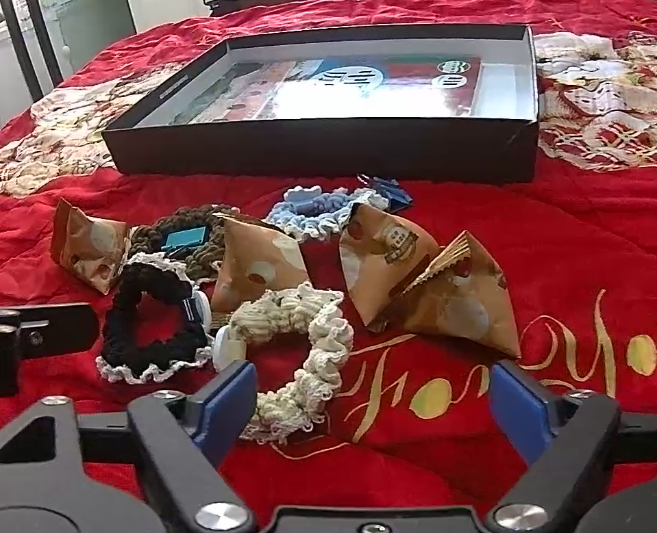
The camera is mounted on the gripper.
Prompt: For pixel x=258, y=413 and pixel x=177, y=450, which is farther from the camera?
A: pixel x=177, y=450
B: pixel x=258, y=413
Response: B

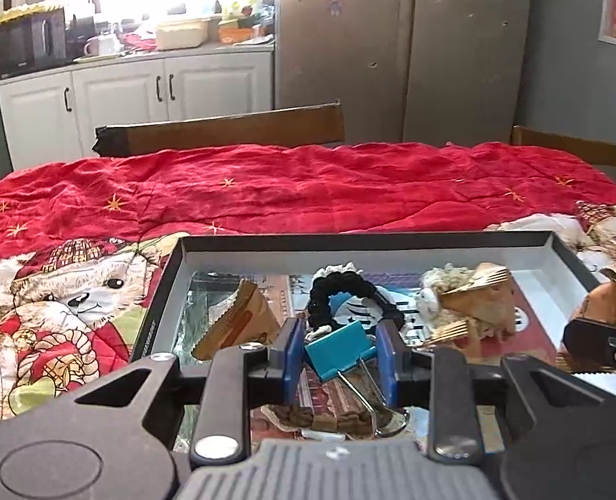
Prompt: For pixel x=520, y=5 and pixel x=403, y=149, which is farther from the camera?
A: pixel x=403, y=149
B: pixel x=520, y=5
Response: B

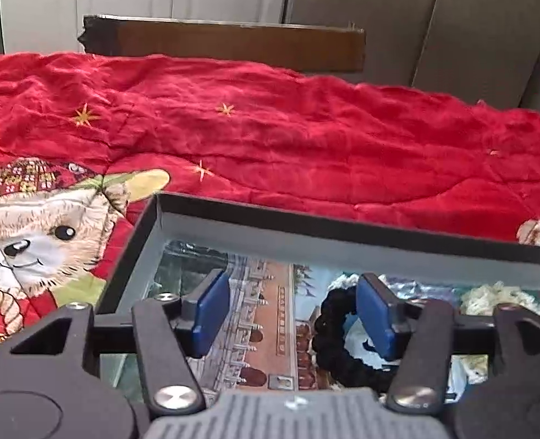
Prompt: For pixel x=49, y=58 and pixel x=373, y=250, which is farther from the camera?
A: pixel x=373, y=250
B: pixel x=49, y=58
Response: B

